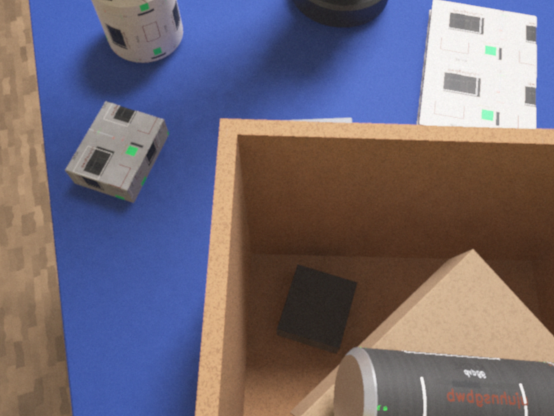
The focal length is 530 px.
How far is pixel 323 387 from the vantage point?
332 mm

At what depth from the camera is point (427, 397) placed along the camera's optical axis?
0.840 feet

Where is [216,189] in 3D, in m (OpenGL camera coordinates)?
(-0.035, 0.011, -0.308)

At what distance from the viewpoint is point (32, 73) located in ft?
5.087

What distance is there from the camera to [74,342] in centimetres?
48.8

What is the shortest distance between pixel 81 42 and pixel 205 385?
50.4cm

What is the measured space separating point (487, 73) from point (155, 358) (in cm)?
46.7

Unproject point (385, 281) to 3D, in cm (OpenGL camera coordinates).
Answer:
(10.6, -7.1, -50.9)

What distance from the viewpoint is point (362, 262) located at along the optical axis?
517 millimetres

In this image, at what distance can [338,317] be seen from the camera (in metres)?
0.465

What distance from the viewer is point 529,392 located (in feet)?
0.888

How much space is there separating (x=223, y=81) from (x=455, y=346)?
15.90 inches

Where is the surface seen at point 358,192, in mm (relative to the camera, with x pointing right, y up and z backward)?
(60, 11, -390)

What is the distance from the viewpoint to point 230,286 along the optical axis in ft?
0.993

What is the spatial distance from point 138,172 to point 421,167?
0.971 feet

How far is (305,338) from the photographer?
46.1 cm

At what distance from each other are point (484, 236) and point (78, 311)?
14.86 inches
